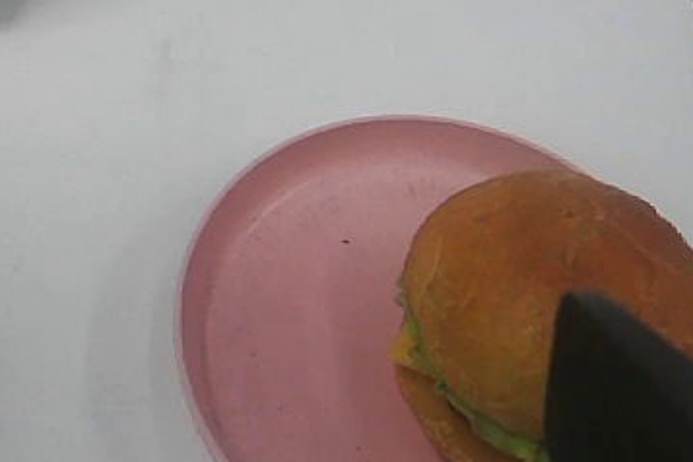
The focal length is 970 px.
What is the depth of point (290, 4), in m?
0.556
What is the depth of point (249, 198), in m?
0.432
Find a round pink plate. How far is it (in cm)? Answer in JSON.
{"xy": [290, 292], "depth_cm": 40.9}
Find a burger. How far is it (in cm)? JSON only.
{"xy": [532, 263], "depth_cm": 30.6}
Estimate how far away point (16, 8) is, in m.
0.548
